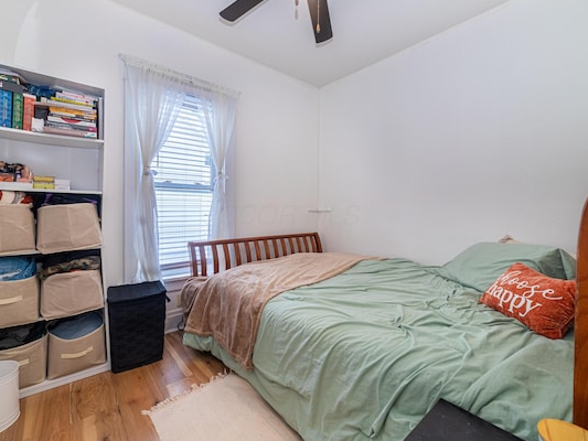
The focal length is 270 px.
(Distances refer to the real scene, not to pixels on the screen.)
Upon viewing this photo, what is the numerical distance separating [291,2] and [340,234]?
2336 millimetres

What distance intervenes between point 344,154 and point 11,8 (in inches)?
116

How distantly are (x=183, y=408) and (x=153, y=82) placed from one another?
2383 millimetres

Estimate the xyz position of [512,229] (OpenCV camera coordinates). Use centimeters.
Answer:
(167, 7, 208)

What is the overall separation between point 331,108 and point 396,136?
103 centimetres

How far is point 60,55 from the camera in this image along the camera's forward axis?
5.99 feet

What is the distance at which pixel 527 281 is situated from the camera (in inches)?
57.3

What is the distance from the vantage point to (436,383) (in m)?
0.92

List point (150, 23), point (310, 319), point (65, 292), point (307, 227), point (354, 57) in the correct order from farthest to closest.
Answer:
point (307, 227)
point (354, 57)
point (150, 23)
point (65, 292)
point (310, 319)

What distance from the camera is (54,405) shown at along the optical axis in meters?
1.52

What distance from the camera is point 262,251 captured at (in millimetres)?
2868

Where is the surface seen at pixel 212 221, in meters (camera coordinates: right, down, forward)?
(-0.80, 0.00, 2.61)

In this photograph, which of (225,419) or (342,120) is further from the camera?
(342,120)

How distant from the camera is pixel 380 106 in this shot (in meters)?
2.87

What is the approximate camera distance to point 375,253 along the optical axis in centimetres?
295

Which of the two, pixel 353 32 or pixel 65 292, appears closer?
pixel 65 292

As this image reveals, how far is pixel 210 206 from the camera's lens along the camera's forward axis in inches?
104

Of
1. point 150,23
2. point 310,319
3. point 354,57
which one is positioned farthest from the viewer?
point 354,57

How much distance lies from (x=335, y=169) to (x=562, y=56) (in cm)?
205

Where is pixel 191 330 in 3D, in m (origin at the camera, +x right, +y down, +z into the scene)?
(-0.76, 0.81, 1.99)

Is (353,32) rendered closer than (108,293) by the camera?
No

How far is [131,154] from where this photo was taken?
2.13 meters

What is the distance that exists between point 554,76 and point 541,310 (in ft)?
5.54
